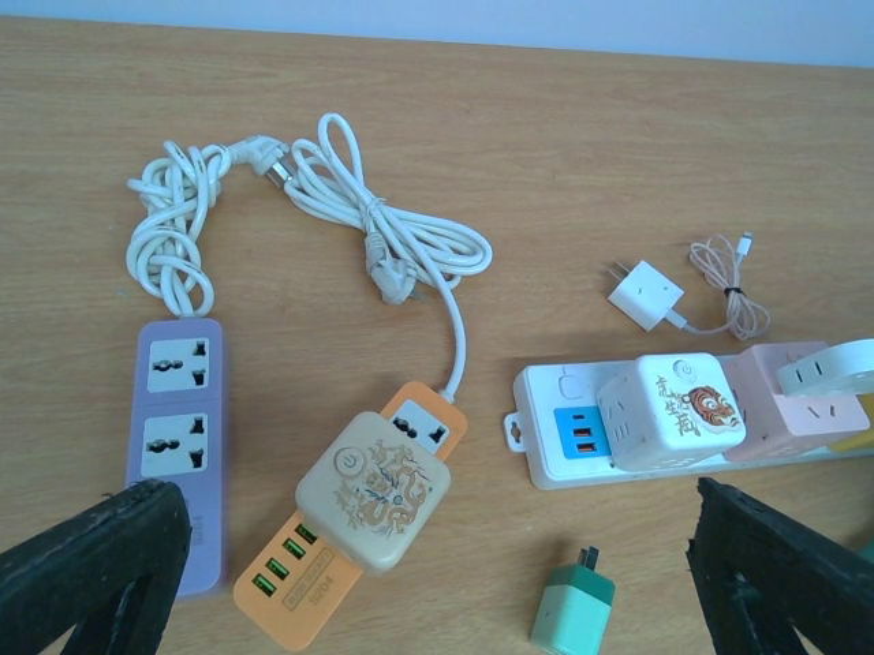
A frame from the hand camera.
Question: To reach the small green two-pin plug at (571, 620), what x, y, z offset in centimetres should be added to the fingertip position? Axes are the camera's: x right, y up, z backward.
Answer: (7.2, -12.2, -18.3)

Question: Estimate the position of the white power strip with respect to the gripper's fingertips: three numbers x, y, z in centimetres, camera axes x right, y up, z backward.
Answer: (7.6, -0.9, -26.1)

